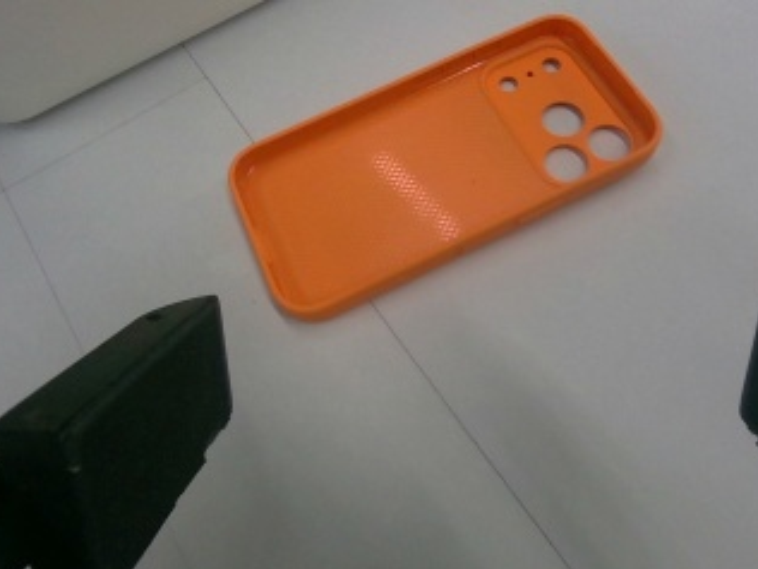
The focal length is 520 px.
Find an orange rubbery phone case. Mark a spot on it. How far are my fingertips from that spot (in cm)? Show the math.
Where the fingertips would meet: pixel (476, 318), depth ≈ 11.2 cm
Orange rubbery phone case: pixel (504, 130), depth ≈ 20.5 cm
Ahead = object depth - fingertip depth = 20.5 - 11.2 = 9.3 cm
Right of the fingertips ≈ 1.8 cm
Down from the fingertips ≈ -6.8 cm
Distance = √(ahead² + right² + down²) = √(9.3² + 1.8² + (-6.8)²) = 11.7 cm
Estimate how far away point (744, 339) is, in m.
0.174
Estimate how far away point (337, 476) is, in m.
0.164
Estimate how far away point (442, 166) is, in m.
0.200
